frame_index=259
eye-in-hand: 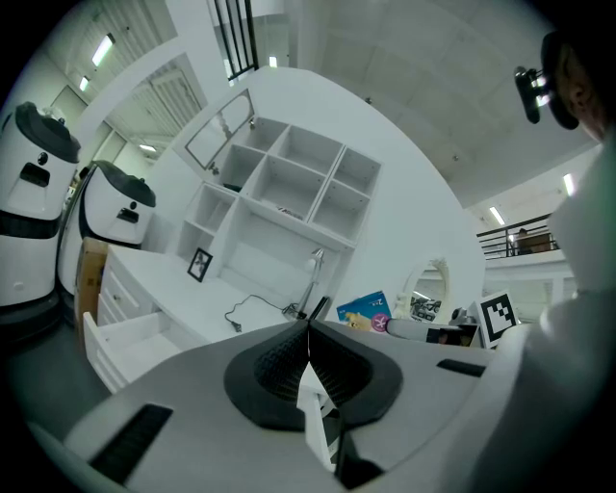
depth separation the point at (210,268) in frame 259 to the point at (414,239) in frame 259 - 11.7 in
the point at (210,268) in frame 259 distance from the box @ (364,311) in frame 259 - 32.1 in
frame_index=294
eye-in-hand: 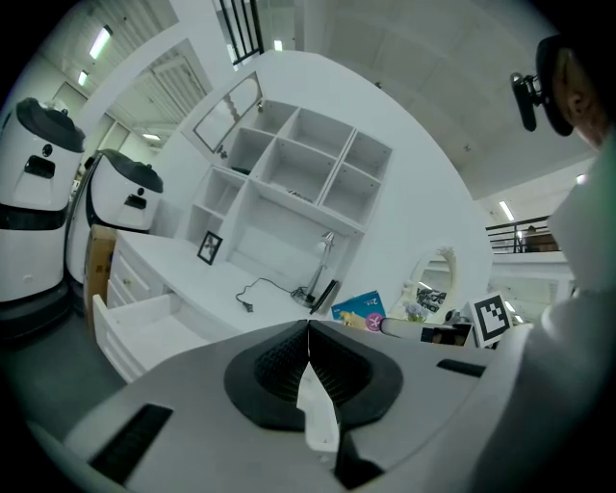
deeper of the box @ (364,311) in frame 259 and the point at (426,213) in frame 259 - the point at (426,213) in frame 259
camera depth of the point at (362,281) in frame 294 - 37.6 in
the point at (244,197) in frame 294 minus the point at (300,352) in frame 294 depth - 26.4 in
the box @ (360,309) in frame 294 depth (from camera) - 8.8 in
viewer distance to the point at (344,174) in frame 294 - 32.2 in
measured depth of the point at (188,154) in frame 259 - 21.0 in
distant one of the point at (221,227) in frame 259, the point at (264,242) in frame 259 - the point at (264,242) in frame 259
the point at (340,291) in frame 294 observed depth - 27.3 in
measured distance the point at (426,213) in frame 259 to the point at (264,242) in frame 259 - 55.2 in
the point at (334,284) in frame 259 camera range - 31.3 in
